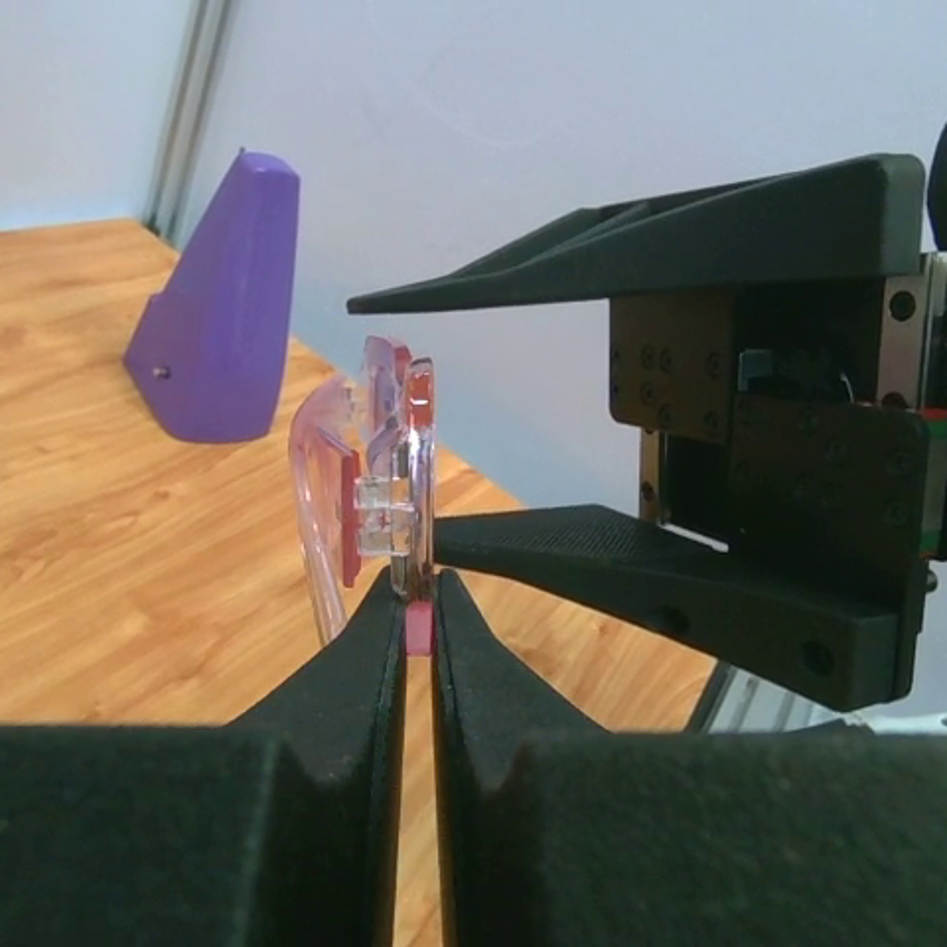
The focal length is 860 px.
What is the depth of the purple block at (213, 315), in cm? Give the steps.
Real size ≈ 20.7 cm
Endpoints: (188, 441), (246, 153)
Size in the image = √((246 − 188)² + (441 − 153)²) = 294 px
Distance from the camera = focal length × real size / size in the image = 860 × 20.7 / 294 = 60.6 cm
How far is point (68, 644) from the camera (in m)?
0.460
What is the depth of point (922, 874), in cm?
3.0
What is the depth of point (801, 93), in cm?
58.7
